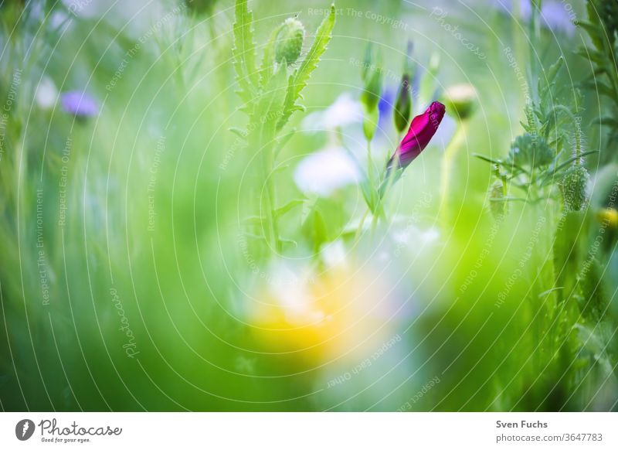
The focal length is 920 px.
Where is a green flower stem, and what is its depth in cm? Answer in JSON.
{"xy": [269, 200], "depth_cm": 36.9}
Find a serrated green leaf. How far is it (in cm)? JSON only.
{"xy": [307, 66], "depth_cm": 36.8}
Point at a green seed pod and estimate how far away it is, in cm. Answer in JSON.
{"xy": [575, 188], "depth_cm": 38.0}
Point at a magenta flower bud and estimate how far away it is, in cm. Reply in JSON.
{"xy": [418, 135], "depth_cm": 36.9}
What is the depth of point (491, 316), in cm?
37.5
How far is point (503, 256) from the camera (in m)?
0.38
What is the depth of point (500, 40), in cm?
37.9
